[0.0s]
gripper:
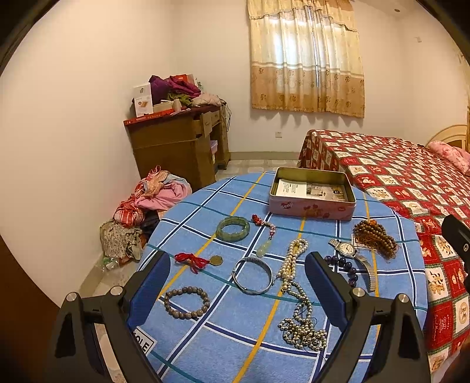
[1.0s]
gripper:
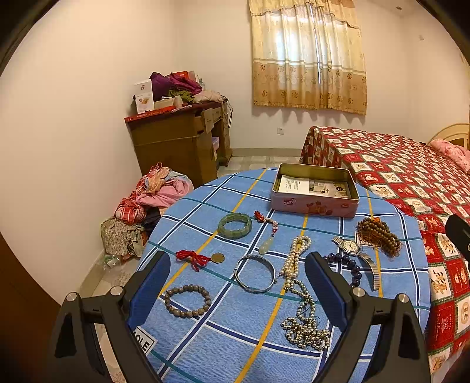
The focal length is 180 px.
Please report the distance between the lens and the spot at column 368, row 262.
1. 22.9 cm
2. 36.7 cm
1
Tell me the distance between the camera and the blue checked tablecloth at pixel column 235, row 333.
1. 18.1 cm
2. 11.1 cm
1
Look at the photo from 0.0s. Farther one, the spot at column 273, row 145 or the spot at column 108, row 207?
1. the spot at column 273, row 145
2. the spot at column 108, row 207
1
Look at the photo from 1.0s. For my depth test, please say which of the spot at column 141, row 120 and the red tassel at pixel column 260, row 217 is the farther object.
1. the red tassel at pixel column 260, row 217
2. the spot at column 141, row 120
2
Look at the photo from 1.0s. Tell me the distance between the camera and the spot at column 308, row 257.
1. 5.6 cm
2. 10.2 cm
2
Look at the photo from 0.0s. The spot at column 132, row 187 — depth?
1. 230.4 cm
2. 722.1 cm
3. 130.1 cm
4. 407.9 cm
3
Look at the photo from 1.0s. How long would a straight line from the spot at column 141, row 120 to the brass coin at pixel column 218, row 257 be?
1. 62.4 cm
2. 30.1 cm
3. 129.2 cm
3
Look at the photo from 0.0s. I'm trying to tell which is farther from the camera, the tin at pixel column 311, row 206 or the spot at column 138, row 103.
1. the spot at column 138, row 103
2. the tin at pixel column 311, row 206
1
